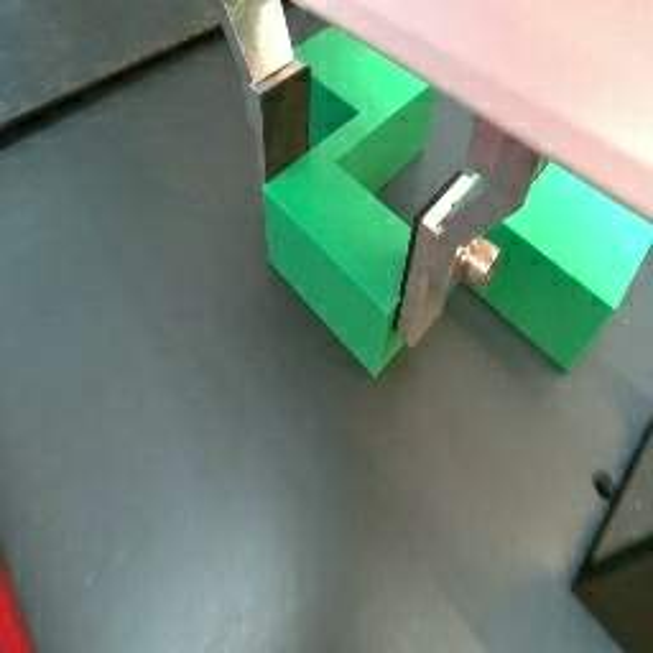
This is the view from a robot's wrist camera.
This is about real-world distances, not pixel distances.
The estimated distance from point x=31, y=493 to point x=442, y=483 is 5 inches.
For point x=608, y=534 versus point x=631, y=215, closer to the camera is point x=608, y=534.
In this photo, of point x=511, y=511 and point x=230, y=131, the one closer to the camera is point x=511, y=511.
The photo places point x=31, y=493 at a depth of 5 inches.
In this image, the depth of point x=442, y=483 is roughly 5 inches.
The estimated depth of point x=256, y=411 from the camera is 6 inches.
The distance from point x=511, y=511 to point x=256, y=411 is 3 inches.
